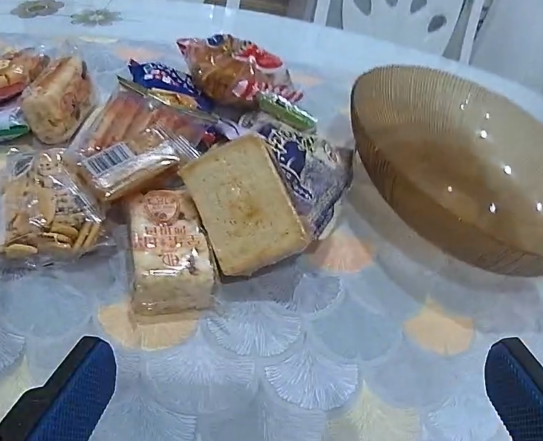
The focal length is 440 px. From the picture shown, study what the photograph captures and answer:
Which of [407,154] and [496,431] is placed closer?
[496,431]

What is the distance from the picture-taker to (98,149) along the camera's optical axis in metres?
0.294

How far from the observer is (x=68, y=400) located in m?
0.082

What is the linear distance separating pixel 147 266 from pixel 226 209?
5.8 centimetres

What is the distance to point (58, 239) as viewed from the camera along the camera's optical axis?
9.63 inches

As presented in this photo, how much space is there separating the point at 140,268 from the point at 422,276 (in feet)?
0.661

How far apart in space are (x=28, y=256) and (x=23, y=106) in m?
0.138

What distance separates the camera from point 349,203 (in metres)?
0.356

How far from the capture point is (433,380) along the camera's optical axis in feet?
0.824

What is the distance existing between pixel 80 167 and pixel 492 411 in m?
0.305

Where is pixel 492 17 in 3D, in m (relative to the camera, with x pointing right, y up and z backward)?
(0.523, 0.487, -0.872)

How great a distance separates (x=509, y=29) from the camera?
0.815m

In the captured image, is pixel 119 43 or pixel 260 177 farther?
pixel 119 43

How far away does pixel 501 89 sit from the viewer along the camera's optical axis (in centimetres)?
70.2

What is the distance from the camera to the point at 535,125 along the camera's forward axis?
0.413 m

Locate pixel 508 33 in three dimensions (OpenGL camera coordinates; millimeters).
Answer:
(527, 421, -818)

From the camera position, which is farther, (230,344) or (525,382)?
(230,344)
